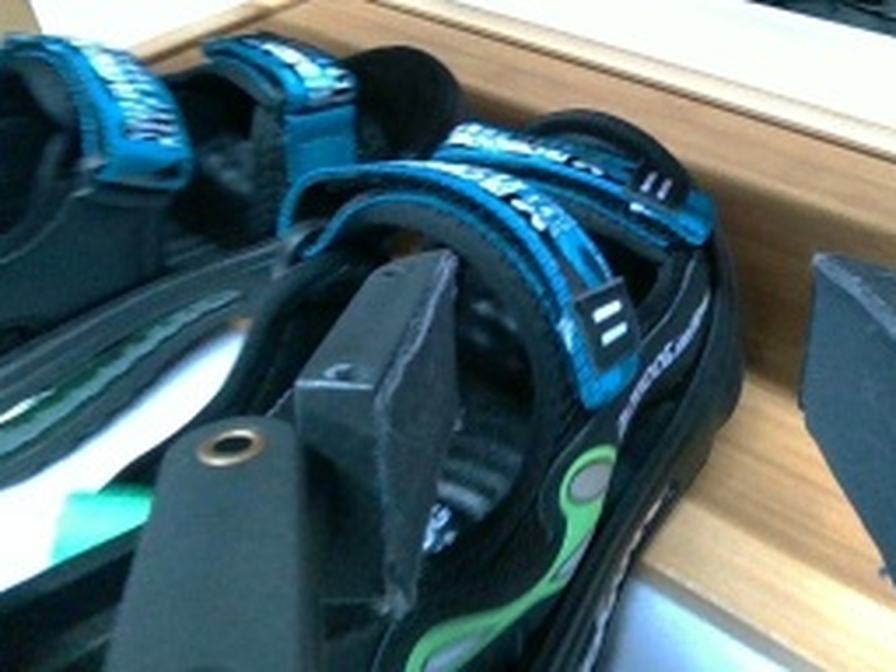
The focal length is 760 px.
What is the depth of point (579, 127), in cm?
20.5
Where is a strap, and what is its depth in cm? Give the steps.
Location: (99, 96)
Endpoints: (33, 36), (181, 185)
Apparent span = sqrt((181 - 33)^2 + (185 - 36)^2) = 210 px
True span ≈ 5.2 cm
Depth = focal length * true span / apparent span = 760 * 5.2 / 210 = 18.8 cm
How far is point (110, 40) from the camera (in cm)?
40.1
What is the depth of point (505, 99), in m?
0.342
